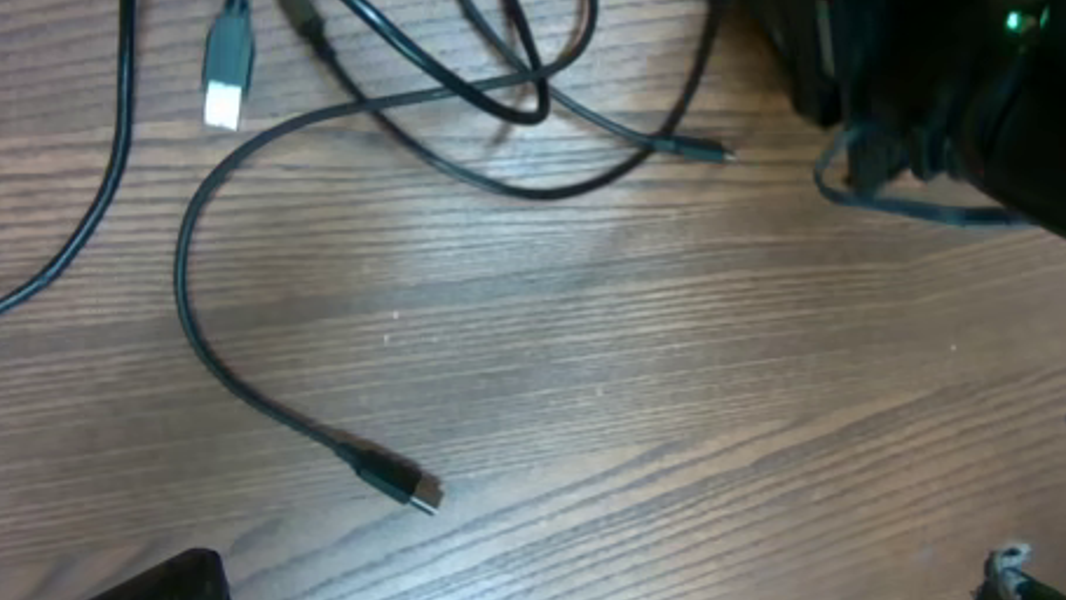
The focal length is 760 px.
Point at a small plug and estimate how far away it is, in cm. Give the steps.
Pixel: (230, 36)
Edge pixels: (229, 5), (229, 130)
Size in the image = 130 - 5 = 125 px
Physical size ≈ 4.6 cm
Distance from the camera = focal length * physical size / size in the image = 760 * 4.6 / 125 = 28.0 cm
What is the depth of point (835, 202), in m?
0.373
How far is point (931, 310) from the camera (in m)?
0.399
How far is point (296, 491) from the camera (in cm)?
32.5
